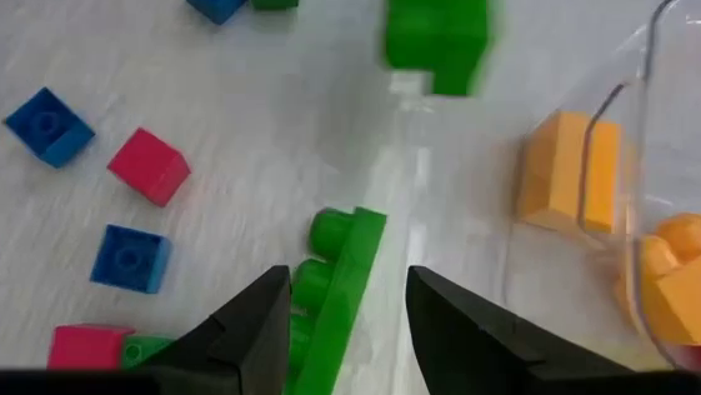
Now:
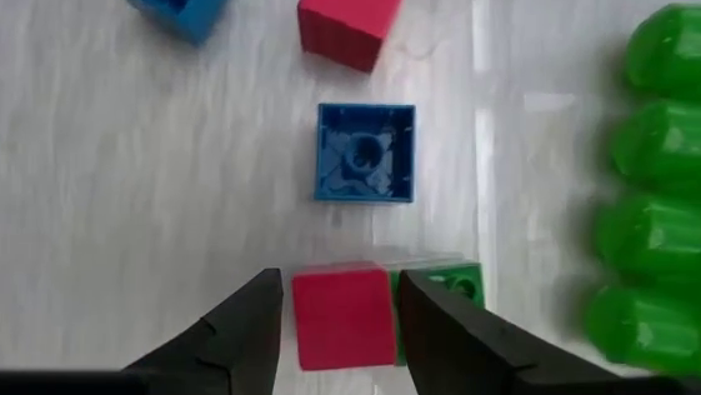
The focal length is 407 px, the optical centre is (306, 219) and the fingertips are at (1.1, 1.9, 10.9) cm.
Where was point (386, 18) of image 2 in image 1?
[154, 183]
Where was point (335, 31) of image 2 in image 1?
[129, 183]
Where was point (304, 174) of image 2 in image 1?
[93, 263]
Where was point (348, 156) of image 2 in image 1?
[116, 259]
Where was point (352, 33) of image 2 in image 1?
[137, 187]
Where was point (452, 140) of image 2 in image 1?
[201, 257]
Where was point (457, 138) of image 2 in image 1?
[204, 258]
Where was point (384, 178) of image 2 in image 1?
[136, 275]
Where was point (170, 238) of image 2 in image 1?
[5, 289]
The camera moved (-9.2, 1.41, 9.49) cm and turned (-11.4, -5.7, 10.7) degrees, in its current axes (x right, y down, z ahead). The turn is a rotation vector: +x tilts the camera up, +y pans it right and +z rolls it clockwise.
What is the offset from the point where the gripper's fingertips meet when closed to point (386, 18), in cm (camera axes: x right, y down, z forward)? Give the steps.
Match in image 1: (154, 183)
Lens distortion: small
Corrected for the turn = (154, 183) rotated by (11.4, 5.7, -10.7) degrees = (183, 127)
Disparity in x = 183 - 386 = -203 px
Pixels from centre = 183 - 306 = -123 px
Depth = (focal length * move right - pixels from centre * move ahead) / disparity = (407 * (-9.2) - (-123) * 9.49) / (-203) = (-3744.4 - (-1167.27)) / (-203) = -2577.13 / (-203) = 12.7 cm
Right of the camera = (x - centre x) * depth / focal length = (386 - 306) * 12.7 / 407 = 2.5 cm
Down from the camera = (y - centre y) * depth / focal length = (18 - 219) * 12.7 / 407 = -6.3 cm
From the fingertips = (right, down, depth) - fingertips = (2.5, -6.3, 12.7) - (1.1, 1.9, 10.9) = (1.4, -8.2, 1.8) cm
Would closing now pinch that exact spot? no
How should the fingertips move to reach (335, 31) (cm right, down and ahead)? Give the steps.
Match in image 1: (129, 183)
Lens distortion: small
Corrected for the turn = (129, 183) rotated by (11.4, 5.7, -10.7) degrees = (160, 132)
Disparity in x = 160 - 335 = -175 px
Pixels from centre = 160 - 306 = -146 px
Depth = (focal length * move right - pixels from centre * move ahead) / disparity = (407 * (-9.2) - (-146) * 9.49) / (-175) = (-3744.4 - (-1385.54)) / (-175) = -2358.86 / (-175) = 13.5 cm
Right of the camera = (x - centre x) * depth / focal length = (335 - 306) * 13.5 / 407 = 1.0 cm
Down from the camera = (y - centre y) * depth / focal length = (31 - 219) * 13.5 / 407 = -6.2 cm
From the fingertips = (right, down, depth) - fingertips = (1.0, -6.2, 13.5) - (1.1, 1.9, 10.9) = (-0.1, -8.1, 2.6) cm
Would closing now pinch that exact spot? no
